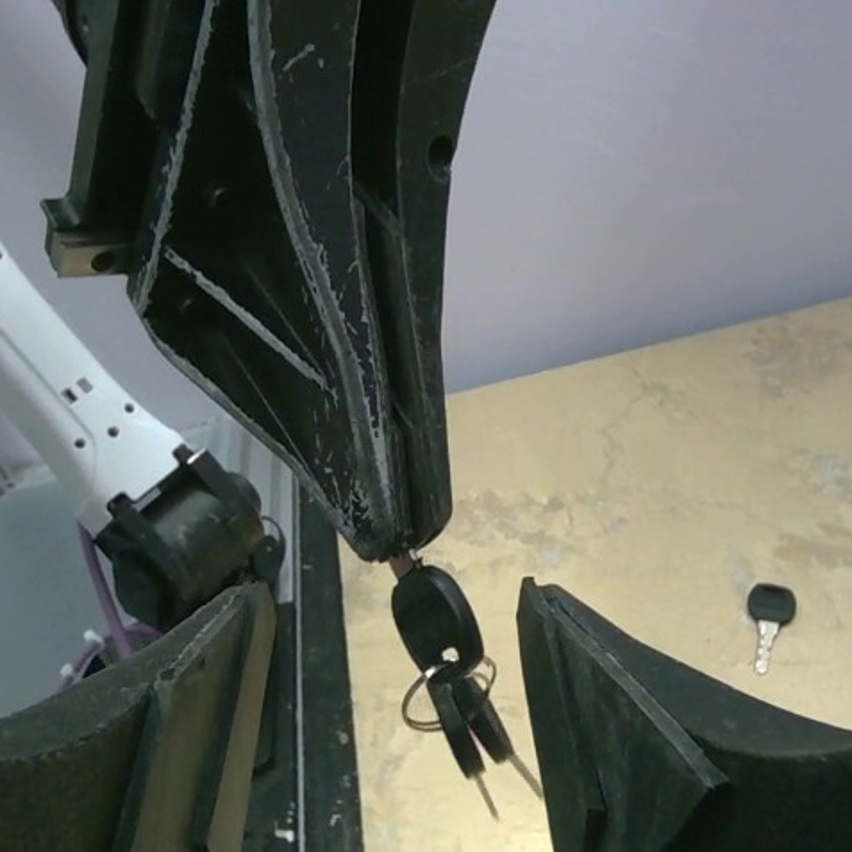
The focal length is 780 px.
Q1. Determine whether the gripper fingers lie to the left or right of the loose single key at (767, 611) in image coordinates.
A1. Left.

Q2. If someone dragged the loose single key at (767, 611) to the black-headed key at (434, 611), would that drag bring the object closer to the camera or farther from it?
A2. Closer.

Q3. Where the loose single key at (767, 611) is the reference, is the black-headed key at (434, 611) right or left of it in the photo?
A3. Left.

